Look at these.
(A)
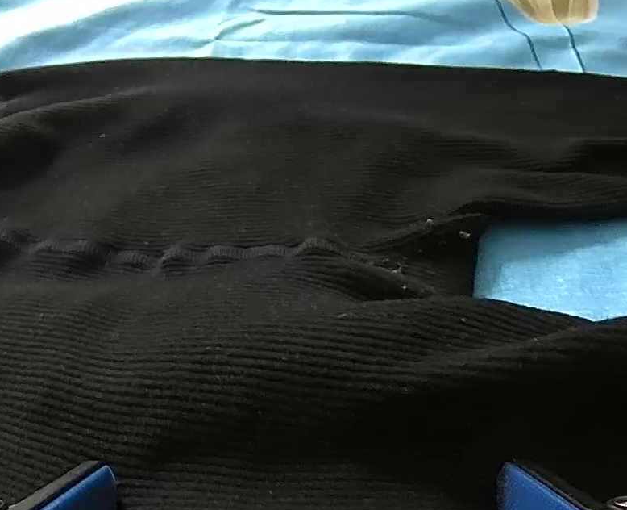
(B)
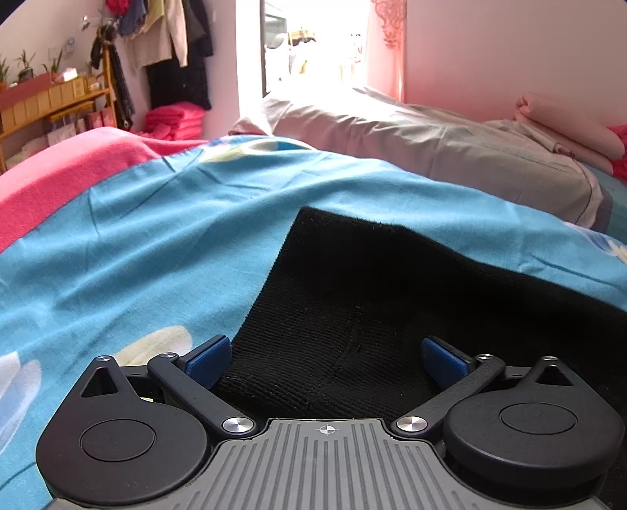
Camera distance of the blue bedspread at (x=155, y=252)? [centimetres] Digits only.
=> 22.1
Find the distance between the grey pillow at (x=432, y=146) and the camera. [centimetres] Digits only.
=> 67.0
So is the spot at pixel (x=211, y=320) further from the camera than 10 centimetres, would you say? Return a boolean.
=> true
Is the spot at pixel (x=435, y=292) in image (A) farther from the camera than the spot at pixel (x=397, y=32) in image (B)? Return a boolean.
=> false
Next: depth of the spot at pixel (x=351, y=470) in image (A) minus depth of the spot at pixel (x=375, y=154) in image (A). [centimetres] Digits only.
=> -10.9
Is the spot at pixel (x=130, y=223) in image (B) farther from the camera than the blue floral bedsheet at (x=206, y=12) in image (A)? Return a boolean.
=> false
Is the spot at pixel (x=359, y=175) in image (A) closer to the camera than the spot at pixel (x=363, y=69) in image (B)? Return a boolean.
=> true
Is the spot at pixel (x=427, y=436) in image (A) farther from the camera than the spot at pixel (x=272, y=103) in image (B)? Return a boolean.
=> false
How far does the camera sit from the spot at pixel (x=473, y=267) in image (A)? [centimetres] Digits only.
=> 21.3
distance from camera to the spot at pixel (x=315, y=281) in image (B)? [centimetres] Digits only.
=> 18.2
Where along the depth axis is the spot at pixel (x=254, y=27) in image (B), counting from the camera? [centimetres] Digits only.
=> 144.7
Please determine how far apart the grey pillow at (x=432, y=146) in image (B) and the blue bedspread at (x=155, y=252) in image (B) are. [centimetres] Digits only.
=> 68.0
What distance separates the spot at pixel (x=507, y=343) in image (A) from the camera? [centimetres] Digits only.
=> 15.6
